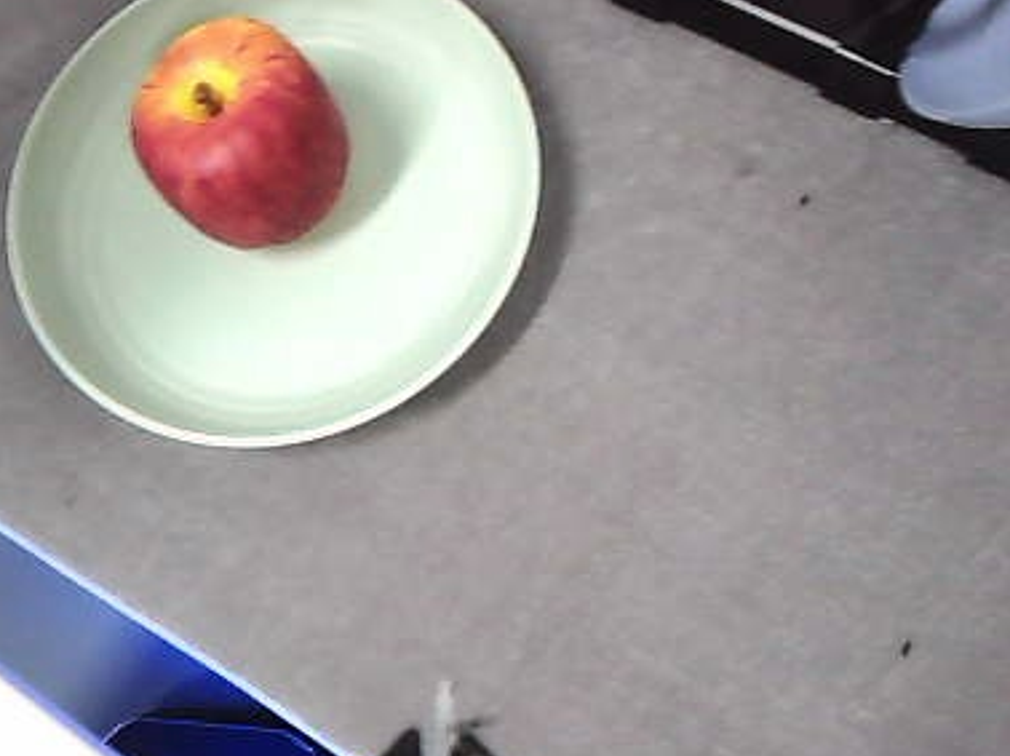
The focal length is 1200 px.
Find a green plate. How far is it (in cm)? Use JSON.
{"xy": [196, 337], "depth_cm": 45.8}
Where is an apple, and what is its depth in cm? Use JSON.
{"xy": [239, 132], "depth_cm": 40.0}
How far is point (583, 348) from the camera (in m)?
0.441
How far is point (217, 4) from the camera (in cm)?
47.6
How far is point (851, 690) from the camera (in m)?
0.399
